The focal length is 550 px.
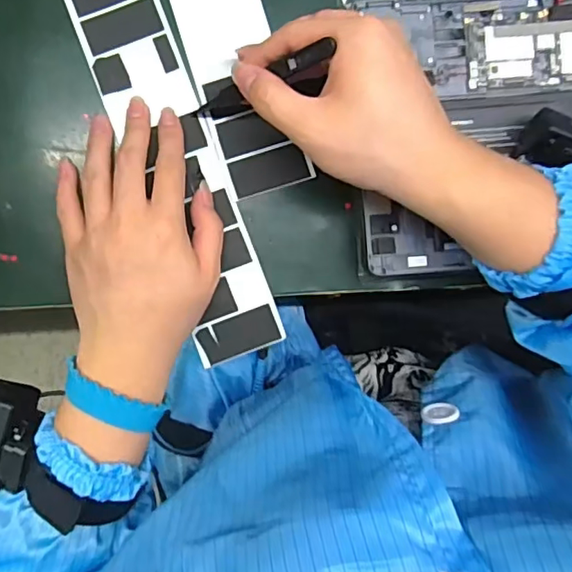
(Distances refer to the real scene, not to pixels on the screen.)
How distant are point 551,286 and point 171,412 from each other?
339 mm

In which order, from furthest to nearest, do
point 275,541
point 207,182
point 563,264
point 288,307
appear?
point 288,307
point 207,182
point 563,264
point 275,541

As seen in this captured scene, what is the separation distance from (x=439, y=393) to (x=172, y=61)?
10.46 inches

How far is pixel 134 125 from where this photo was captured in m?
0.32

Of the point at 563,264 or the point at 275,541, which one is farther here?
the point at 563,264

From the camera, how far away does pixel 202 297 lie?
32.8cm

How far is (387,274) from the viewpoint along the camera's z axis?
34.6 centimetres

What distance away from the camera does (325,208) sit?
361mm

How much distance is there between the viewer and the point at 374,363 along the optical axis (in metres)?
0.42

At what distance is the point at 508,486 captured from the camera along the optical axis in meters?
0.29

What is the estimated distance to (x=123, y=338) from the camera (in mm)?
306

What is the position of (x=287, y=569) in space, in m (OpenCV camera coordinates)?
(-0.002, 0.108, 0.233)

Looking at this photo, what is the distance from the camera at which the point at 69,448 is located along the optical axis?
12.25 inches

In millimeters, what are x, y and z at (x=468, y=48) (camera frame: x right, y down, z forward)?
(109, -146, 335)

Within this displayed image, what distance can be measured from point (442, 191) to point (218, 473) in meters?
0.19

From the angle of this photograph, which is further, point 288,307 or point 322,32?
point 288,307

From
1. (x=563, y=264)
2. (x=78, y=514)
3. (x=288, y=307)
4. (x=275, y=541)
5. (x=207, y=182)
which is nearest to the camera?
(x=275, y=541)

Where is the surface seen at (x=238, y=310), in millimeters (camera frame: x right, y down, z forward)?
(-33, 14, 364)

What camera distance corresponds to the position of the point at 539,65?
34.3 centimetres

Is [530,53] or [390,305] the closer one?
[530,53]

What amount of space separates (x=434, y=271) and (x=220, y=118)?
163mm

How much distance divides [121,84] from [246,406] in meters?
0.26

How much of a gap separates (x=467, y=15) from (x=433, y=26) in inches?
0.86
